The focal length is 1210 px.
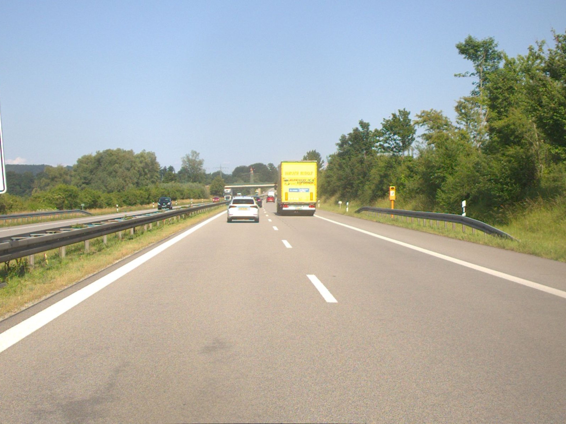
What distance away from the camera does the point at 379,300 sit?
17.1 meters

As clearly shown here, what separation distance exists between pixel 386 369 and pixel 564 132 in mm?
39893

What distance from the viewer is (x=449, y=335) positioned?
13.1m

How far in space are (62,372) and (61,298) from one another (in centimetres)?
685

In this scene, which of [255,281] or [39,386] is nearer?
[39,386]

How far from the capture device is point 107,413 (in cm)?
833

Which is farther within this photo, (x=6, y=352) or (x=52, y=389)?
(x=6, y=352)

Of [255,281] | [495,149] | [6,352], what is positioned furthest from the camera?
[495,149]

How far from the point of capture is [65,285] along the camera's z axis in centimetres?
1935

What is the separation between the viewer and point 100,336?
12732 mm

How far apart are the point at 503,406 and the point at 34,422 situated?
3.28 m

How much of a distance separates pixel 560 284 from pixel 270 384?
11.6 metres

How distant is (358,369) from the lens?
1036cm

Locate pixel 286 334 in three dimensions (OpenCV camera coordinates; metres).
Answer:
(0.04, 1.30, 12.95)

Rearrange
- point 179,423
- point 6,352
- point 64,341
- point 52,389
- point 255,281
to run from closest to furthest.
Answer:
point 179,423
point 52,389
point 6,352
point 64,341
point 255,281

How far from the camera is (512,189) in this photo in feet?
184

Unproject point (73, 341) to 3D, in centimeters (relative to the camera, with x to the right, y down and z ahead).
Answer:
(-210, 130, 1215)

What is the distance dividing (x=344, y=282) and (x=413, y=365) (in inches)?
376

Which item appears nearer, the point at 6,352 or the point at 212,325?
the point at 6,352

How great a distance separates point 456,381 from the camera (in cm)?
981

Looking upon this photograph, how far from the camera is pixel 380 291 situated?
1868 centimetres

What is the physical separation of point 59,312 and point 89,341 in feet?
9.46

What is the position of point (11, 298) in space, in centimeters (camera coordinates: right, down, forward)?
(-375, 119, 1668)
